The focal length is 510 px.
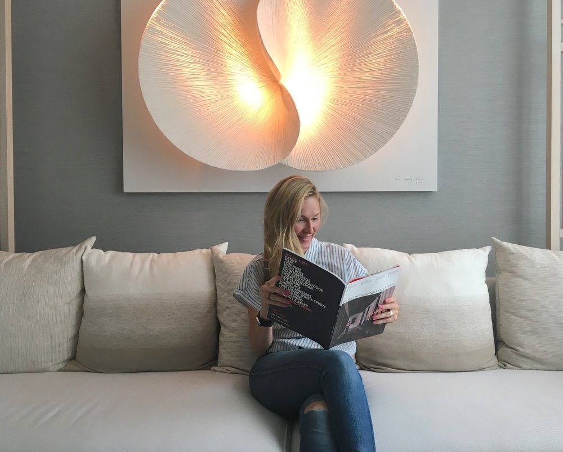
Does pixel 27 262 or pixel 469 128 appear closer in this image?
pixel 27 262

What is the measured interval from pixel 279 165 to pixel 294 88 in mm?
356

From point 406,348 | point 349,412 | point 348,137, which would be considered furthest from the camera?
point 348,137

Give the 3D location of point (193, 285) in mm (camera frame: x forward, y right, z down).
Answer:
(2004, -342, 233)

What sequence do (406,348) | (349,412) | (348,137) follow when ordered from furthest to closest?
(348,137), (406,348), (349,412)

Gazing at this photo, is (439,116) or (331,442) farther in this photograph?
(439,116)

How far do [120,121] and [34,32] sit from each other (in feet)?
1.85

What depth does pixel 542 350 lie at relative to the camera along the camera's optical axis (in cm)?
192

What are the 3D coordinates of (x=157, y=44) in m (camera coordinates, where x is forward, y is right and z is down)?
(2.15, -0.52, -0.76)

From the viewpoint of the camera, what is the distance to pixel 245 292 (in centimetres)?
171

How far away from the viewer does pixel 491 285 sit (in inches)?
85.0

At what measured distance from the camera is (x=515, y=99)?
95.2 inches

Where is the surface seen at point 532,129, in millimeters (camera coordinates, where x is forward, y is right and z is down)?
(2426, 1187, -456)

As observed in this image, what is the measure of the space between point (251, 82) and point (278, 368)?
4.07 ft

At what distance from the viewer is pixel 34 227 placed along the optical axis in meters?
2.41

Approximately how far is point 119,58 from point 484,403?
2067mm

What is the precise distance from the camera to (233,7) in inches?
85.1

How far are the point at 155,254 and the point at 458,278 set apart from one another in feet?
3.98

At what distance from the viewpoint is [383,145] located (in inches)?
88.4

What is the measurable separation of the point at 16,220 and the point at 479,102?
225 centimetres

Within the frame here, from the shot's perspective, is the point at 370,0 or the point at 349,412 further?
the point at 370,0

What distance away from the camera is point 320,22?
2.15 meters

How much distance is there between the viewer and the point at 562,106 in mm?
2438
